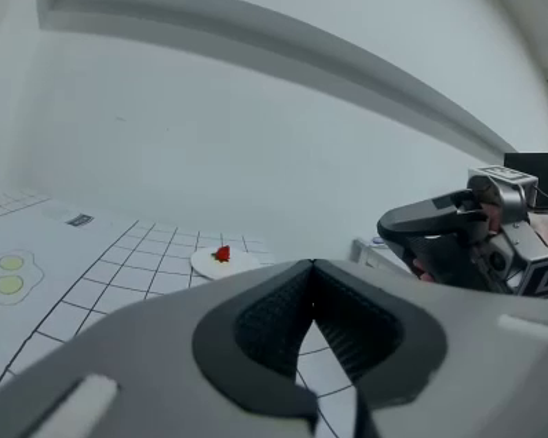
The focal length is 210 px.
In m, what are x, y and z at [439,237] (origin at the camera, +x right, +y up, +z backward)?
(0.154, -0.026, -0.163)

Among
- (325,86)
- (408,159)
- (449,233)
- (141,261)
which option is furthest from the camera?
(408,159)

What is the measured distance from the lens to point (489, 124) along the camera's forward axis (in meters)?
0.732

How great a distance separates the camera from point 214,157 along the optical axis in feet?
2.222

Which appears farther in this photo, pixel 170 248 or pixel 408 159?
pixel 408 159

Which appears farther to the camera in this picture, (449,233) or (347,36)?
(347,36)

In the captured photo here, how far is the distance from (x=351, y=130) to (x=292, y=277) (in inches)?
31.35

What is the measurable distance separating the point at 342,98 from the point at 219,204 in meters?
0.616

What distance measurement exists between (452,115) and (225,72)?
115.5 cm

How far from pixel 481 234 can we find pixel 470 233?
1.1cm

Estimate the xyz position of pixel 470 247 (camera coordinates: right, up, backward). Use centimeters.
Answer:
(18.5, -4.0, -15.2)

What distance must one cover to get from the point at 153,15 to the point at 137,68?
0.682 feet

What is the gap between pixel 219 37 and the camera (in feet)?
1.805

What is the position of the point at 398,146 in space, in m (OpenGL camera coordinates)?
(0.569, 0.314, -0.798)

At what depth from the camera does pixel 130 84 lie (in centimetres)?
55.3

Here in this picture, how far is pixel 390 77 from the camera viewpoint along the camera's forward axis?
24.75 inches

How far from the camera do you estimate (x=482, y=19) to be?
0.529m

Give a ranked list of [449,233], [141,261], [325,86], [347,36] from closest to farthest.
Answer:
[449,233]
[141,261]
[347,36]
[325,86]

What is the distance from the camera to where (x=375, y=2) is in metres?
0.449

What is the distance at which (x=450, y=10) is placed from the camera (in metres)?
0.489

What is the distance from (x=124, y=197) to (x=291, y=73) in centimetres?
72.8

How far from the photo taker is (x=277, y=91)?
644 mm
